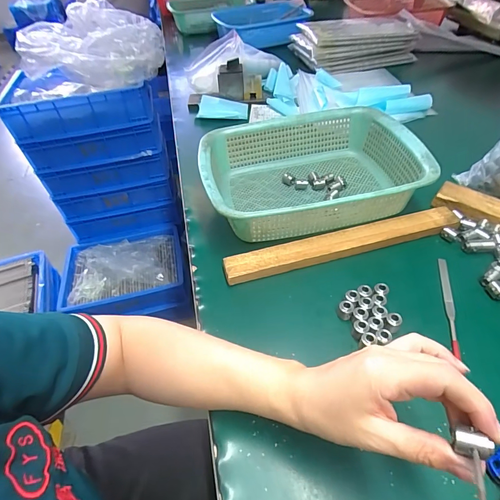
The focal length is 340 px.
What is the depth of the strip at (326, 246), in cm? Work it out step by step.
Edge pixels: (224, 272), (455, 217)
True size ≈ 30.5 cm
Apparent size = √((455 − 224)² + (272 − 217)²) = 237 px
Distance = focal length × true size ÷ apparent size = 340 × 30.5 ÷ 237 = 43.8 cm
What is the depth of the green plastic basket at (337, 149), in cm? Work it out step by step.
Edge pixels: (206, 195), (432, 155)
True size ≈ 33.4 cm
Apparent size = √((432 − 206)² + (195 − 155)²) = 230 px
Distance = focal length × true size ÷ apparent size = 340 × 33.4 ÷ 230 = 49.4 cm
